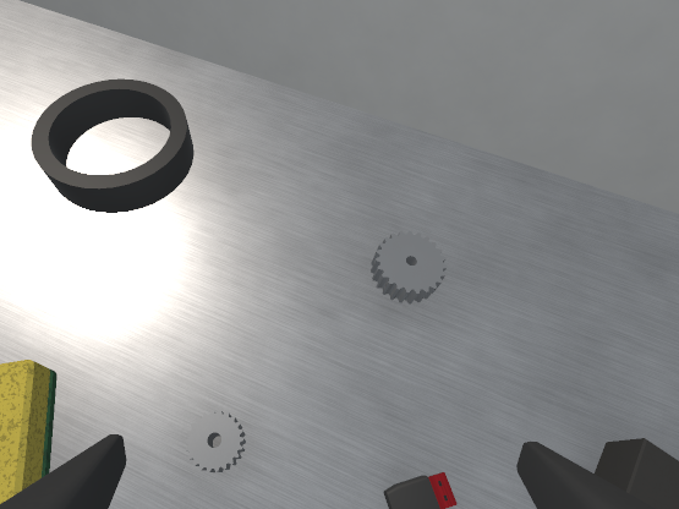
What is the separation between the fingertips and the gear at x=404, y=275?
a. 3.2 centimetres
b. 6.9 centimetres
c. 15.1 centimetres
c. 15.1 centimetres

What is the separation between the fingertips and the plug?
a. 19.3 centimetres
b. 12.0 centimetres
b. 12.0 centimetres

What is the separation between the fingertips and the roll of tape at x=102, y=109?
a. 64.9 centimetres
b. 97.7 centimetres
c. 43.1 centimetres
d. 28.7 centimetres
d. 28.7 centimetres

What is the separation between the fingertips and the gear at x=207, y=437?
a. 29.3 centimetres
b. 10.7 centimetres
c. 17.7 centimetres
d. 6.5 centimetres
b. 10.7 centimetres

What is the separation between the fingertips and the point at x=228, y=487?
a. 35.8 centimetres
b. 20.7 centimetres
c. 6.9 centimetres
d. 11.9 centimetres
d. 11.9 centimetres

